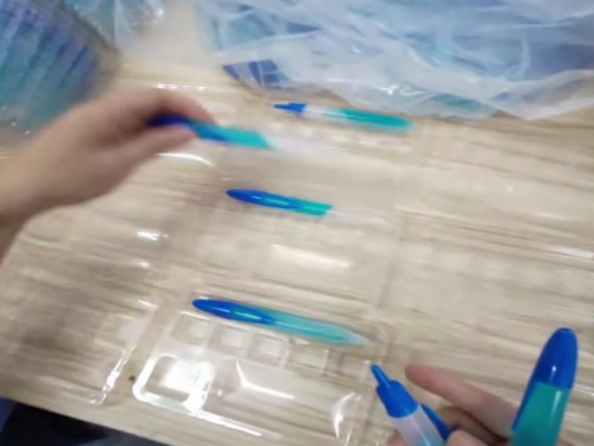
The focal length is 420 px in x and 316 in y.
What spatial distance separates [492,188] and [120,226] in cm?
30.1

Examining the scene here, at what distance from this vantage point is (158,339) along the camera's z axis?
290 mm

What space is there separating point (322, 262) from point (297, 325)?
0.065m

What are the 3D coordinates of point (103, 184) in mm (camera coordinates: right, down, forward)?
(-104, -28, 225)

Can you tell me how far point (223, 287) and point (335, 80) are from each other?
0.218 metres

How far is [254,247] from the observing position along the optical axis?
329mm

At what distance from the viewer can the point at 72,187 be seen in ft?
0.701

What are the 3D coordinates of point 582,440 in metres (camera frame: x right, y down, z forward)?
(0.173, 0.175, 0.257)

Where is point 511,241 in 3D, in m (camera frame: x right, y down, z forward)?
(0.157, 0.018, 0.313)

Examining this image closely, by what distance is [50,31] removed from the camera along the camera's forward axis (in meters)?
0.355

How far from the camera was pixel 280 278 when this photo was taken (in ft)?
1.034

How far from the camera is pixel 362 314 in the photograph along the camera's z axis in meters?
0.300

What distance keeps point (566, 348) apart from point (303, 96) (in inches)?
12.74

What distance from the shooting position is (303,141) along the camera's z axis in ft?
1.183

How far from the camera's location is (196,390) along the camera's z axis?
26.6 cm

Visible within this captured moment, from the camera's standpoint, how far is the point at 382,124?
1.185 ft

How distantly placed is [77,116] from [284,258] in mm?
184
